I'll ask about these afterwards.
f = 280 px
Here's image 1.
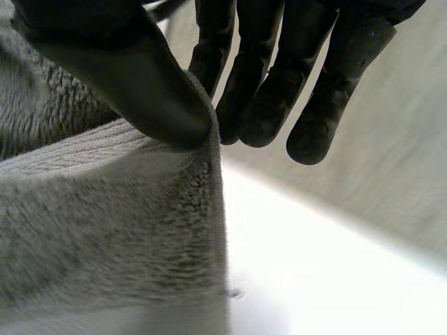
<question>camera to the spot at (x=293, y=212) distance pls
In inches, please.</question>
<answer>22.2in</answer>
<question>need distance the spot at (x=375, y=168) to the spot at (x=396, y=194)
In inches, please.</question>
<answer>2.5in</answer>
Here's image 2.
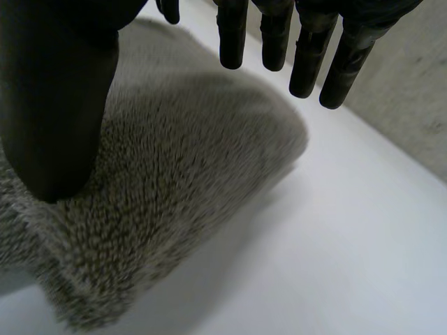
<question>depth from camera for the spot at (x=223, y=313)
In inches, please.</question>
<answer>9.8in</answer>
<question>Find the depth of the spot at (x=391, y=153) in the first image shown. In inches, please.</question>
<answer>21.1in</answer>
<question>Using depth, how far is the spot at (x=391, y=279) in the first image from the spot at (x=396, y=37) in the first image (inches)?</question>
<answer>17.2in</answer>
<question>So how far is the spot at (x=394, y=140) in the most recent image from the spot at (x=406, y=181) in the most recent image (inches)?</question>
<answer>5.1in</answer>
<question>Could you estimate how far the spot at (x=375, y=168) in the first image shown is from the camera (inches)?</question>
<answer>21.8in</answer>
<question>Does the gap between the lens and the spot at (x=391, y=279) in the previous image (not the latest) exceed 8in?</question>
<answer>Yes</answer>
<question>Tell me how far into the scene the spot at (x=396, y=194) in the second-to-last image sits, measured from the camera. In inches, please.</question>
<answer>21.1in</answer>
